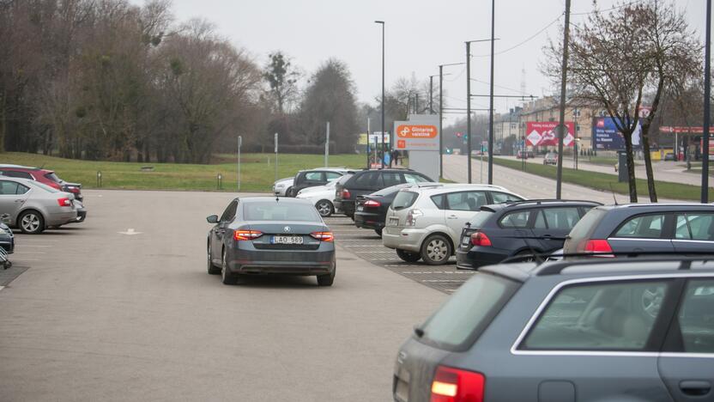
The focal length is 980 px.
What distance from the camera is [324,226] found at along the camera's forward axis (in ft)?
50.8

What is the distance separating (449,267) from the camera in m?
20.3

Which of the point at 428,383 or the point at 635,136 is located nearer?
the point at 428,383

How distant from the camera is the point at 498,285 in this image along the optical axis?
4832 millimetres

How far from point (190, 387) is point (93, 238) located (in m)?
18.2

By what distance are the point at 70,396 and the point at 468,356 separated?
14.3ft

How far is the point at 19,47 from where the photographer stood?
69.5m

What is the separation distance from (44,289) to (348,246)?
477 inches

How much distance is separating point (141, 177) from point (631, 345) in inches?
2444

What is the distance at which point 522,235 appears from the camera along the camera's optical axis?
15.7m

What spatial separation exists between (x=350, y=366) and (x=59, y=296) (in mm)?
6397

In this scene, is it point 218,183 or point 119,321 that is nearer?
point 119,321

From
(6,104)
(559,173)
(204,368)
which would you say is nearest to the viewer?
(204,368)

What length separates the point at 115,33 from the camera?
7688 cm

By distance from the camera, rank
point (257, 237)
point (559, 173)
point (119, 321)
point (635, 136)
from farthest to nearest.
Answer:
point (635, 136) > point (559, 173) > point (257, 237) > point (119, 321)

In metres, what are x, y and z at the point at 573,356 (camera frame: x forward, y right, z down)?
(4.52, 0.99, 0.71)

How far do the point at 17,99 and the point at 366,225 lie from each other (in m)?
55.6

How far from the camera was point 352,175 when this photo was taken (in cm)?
3152

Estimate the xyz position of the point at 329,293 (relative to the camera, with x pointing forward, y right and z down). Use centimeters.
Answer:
(1521, -43, 143)

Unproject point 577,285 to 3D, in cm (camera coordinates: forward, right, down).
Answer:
(463, 104, 40)

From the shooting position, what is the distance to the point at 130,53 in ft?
252

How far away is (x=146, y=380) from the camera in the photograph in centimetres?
839

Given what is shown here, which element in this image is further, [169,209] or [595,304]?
[169,209]
